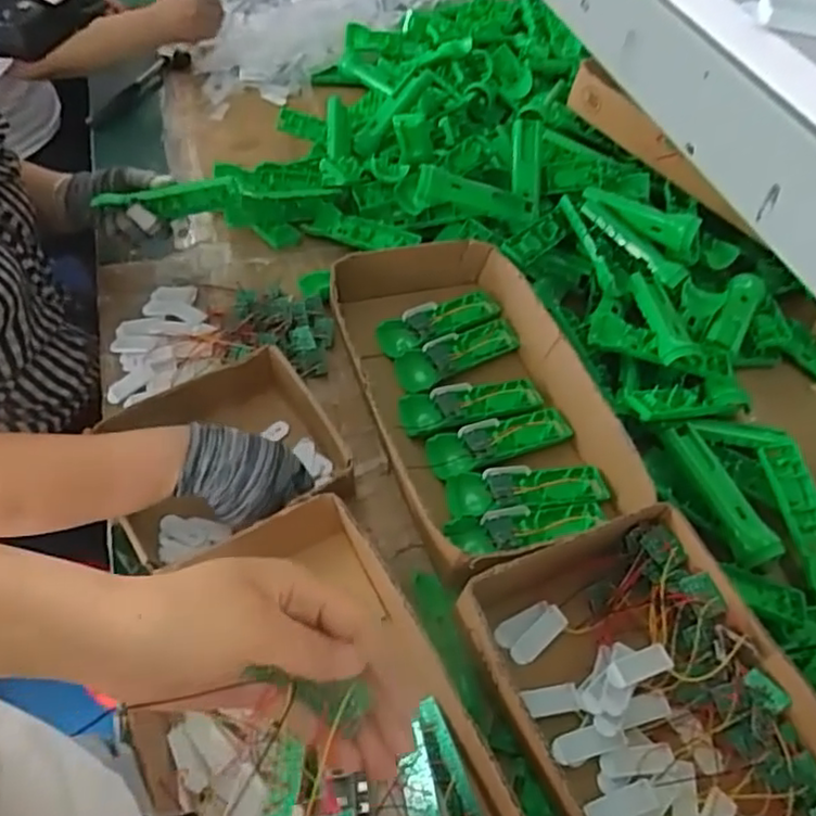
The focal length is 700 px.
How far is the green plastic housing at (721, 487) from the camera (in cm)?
72.6
